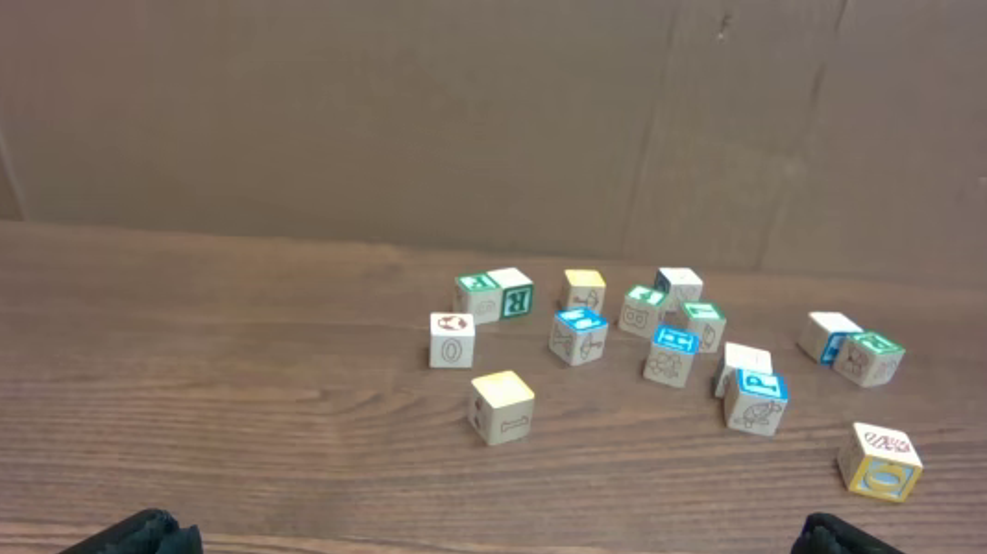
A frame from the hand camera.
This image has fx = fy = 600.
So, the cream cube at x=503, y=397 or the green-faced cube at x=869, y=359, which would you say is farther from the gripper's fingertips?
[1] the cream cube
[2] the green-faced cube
[2]
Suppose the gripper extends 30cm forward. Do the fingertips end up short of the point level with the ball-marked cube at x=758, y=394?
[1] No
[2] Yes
[1]
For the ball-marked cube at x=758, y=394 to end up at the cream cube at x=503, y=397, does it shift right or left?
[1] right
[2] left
[2]
